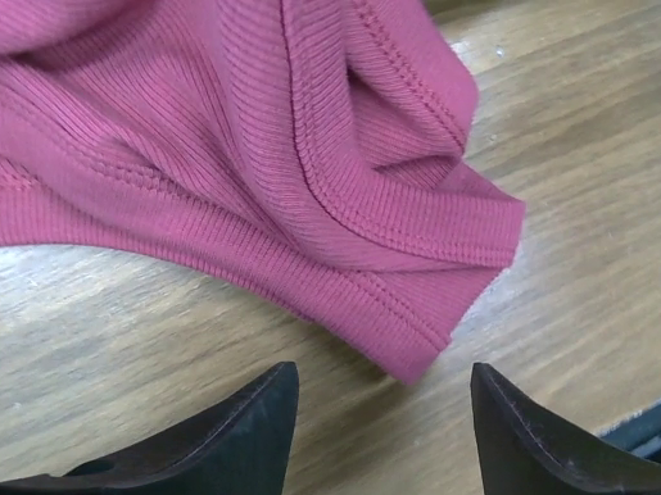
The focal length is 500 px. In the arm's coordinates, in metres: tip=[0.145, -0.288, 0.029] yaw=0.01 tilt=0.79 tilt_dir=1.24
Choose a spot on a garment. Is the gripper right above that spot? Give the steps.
Garment: at (268, 146)
Spot straight below the gripper: (383, 377)
Gap right in the picture: about -0.032 m
Gap up in the picture: about 0.059 m
Picture right, in the arm's axes = (cos(yaw), sin(yaw)) = (cos(0.01), sin(0.01)) = (1.000, 0.010)
Picture up, in the arm's axes = (-sin(yaw), cos(yaw)) = (-0.010, 1.000)
Move = gap right * picture right + gap up * picture up = -0.032 * (1.000, 0.010) + 0.059 * (-0.010, 1.000) = (-0.033, 0.059) m
Target = tip + move = (0.145, -0.288) + (-0.033, 0.059) = (0.112, -0.229) m
Distance to move = sqrt((-0.033)^2 + 0.059^2) = 0.068 m
Lined up (within 0.02 m)? 0.068 >= 0.02, so no
